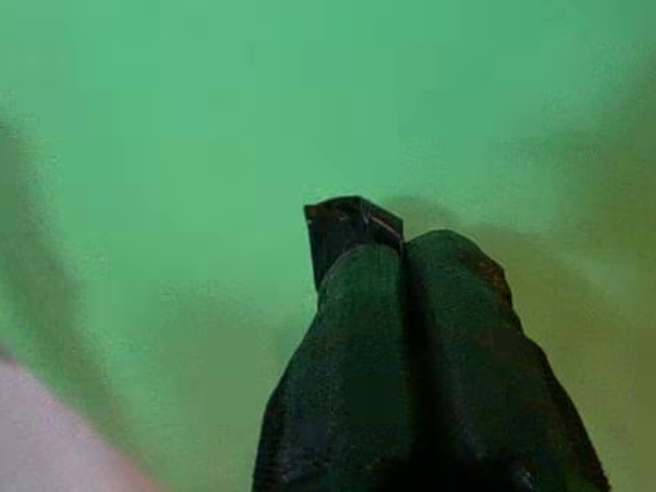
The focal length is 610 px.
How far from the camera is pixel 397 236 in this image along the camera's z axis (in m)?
0.105

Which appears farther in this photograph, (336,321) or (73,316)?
(73,316)

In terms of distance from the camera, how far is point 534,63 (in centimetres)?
8.8

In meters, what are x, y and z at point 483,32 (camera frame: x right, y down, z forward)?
(0.024, -0.033, 0.091)

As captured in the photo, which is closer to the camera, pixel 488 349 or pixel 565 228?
pixel 488 349

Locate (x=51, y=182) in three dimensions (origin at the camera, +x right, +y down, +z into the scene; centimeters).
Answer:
(-10.6, -2.5, 23.5)

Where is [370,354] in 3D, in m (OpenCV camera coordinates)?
(0.005, 0.012, 0.067)

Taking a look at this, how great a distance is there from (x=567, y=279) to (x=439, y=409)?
47 millimetres

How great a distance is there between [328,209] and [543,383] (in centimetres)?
5.1

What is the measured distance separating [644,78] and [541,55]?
1.5 centimetres

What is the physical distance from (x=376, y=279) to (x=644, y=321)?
0.150 feet

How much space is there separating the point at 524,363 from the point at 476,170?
45mm

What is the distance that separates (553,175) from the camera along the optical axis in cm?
9.4

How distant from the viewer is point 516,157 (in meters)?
0.097

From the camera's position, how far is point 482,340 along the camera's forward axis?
6.8cm

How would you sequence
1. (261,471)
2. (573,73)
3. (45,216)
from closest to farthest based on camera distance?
(261,471) < (573,73) < (45,216)

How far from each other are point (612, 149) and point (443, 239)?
0.029m

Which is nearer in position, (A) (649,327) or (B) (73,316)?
(A) (649,327)

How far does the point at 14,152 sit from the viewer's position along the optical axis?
0.806ft

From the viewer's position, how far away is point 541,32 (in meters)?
0.085

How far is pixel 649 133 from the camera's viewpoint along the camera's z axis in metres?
0.082

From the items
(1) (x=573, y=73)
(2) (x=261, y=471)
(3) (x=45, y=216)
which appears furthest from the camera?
(3) (x=45, y=216)

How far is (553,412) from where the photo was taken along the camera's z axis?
6.4 cm
